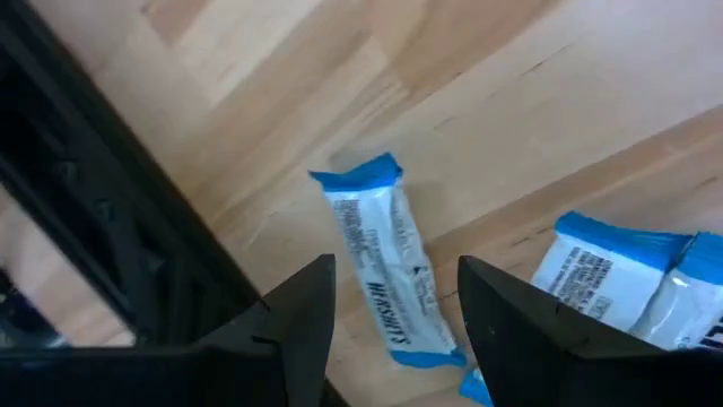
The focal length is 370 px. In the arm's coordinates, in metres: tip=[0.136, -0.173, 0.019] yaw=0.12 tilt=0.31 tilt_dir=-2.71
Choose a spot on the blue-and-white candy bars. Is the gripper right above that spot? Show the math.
Blue-and-white candy bars: at (389, 278)
Spot straight below the gripper: (410, 238)
Error right in the picture ≈ -0.007 m
Error up in the picture ≈ -0.017 m
Picture right, in the arm's axes = (cos(yaw), sin(yaw)) = (cos(0.12), sin(0.12)) = (0.993, 0.120)
Picture up, in the arm's axes = (-sin(yaw), cos(yaw)) = (-0.120, 0.993)
Move = error right * picture right + error up * picture up = -0.007 * (0.993, 0.120) + (-0.017) * (-0.120, 0.993) = (-0.005, -0.018) m
Target = tip + move = (0.136, -0.173) + (-0.005, -0.018) = (0.131, -0.191) m
Length of the move = sqrt((-0.005)^2 + (-0.018)^2) = 0.019 m
Lined up (within 0.02 m)? 0.019 < 0.02, so yes
